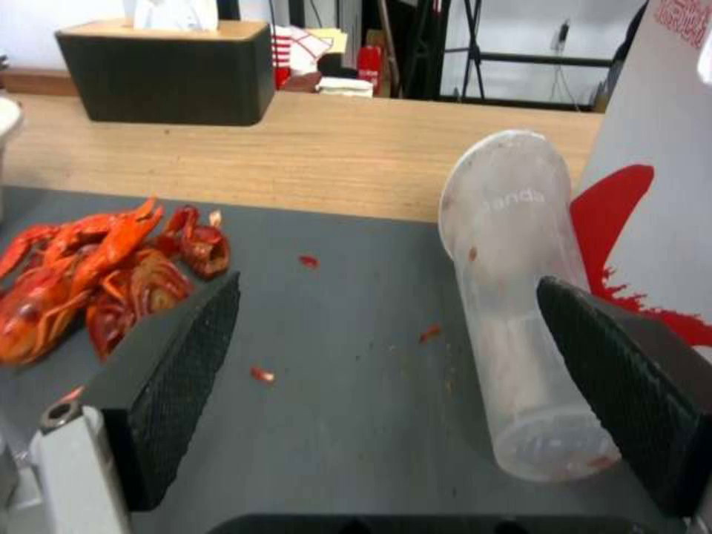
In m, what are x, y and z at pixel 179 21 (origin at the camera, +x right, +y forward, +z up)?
(-0.231, 0.460, 0.238)

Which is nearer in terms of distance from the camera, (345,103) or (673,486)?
(673,486)

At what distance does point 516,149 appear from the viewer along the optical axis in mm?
240

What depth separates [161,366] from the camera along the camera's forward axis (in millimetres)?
79

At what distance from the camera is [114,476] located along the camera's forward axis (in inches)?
2.61

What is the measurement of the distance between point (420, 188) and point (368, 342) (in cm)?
18.9

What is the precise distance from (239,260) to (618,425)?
0.924ft

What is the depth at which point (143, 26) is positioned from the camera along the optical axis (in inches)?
18.59

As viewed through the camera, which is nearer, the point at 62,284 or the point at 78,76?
the point at 62,284

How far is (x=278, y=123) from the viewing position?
505 mm

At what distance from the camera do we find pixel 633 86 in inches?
7.44

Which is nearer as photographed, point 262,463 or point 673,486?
point 673,486

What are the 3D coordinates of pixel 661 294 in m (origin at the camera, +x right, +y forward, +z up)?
(0.146, 0.171, -0.010)

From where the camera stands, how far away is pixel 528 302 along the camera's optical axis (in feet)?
0.637

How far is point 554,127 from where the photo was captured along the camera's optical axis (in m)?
0.530

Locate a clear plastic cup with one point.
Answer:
(519, 296)

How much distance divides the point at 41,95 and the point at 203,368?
669 mm

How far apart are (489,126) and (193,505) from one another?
498 millimetres
